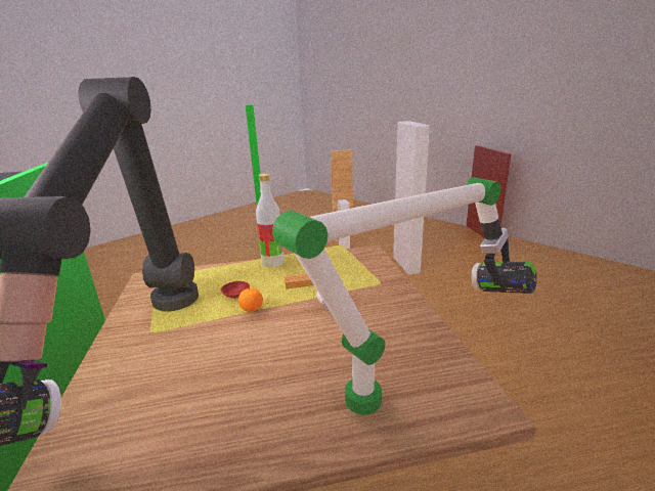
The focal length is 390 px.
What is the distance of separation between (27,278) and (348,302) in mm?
468

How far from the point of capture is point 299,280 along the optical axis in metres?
1.14

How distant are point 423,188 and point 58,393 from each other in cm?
258.1

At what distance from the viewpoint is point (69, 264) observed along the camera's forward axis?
44.31 inches

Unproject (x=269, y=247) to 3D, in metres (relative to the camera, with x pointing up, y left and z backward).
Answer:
(-0.005, 0.187, -1.251)

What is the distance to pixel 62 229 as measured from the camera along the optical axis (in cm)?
58.0

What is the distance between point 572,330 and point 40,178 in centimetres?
267.7

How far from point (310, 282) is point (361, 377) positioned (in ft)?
1.62

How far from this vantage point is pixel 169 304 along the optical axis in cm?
103.9

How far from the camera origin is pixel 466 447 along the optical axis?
0.65m

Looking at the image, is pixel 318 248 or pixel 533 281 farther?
pixel 533 281

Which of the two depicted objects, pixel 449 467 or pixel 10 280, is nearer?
pixel 10 280

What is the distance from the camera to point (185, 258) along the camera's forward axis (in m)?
1.05

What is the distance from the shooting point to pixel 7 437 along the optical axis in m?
0.53

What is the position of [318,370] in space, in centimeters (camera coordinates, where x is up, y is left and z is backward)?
(-26.4, 1.8, -81.3)

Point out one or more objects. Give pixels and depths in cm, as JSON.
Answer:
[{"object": "block", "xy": [297, 281], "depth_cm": 113.8}, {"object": "jar", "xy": [509, 276], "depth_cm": 89.7}, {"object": "bottle", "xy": [265, 225], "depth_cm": 122.2}]

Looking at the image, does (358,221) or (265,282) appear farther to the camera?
(265,282)

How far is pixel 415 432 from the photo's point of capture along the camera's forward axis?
0.66m
